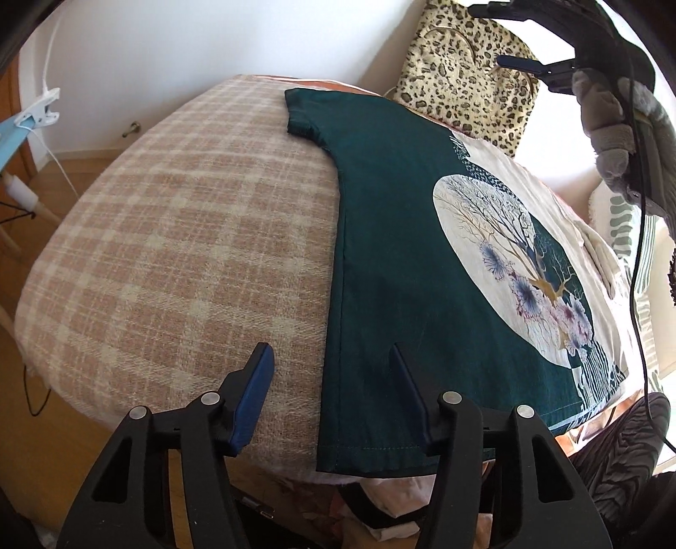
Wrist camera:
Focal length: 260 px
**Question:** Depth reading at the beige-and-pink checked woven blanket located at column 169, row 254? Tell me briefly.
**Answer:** Around 14.3 centimetres.

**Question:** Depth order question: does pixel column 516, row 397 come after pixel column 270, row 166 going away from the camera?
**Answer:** No

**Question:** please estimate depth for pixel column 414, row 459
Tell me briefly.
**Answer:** 10.3 centimetres.

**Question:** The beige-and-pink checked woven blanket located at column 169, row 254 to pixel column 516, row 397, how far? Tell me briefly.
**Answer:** Approximately 25.2 centimetres.

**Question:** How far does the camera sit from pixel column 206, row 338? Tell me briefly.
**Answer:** 12.1 centimetres, roughly.

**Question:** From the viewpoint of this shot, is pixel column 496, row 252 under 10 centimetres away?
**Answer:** No

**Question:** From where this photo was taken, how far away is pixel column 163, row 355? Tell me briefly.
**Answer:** Estimated at 11.0 centimetres.

